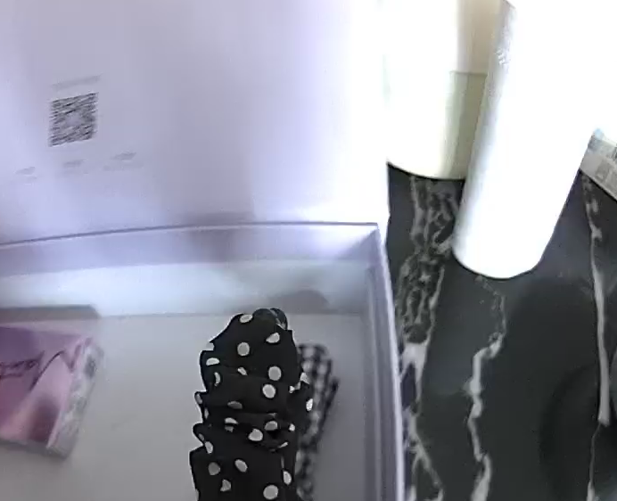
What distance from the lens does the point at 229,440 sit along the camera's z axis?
4.26 inches

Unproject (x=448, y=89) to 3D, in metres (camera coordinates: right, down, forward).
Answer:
(0.060, -0.072, 0.227)

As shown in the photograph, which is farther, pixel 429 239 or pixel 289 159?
pixel 429 239

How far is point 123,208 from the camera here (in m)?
0.190

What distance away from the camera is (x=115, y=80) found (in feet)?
0.631

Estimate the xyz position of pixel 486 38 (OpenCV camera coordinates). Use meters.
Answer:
(0.072, -0.090, 0.206)

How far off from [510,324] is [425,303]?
1.54 inches

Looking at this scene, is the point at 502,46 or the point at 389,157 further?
the point at 389,157

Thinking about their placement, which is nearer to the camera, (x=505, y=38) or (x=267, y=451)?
(x=267, y=451)

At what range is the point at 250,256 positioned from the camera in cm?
20.1

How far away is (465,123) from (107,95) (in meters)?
0.151

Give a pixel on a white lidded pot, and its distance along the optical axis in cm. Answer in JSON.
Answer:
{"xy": [437, 4], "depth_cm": 20.1}

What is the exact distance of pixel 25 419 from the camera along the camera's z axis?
7.38 inches

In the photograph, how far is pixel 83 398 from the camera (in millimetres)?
202

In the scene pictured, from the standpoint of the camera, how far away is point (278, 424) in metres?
0.111

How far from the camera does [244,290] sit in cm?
21.6

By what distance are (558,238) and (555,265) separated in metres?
0.019
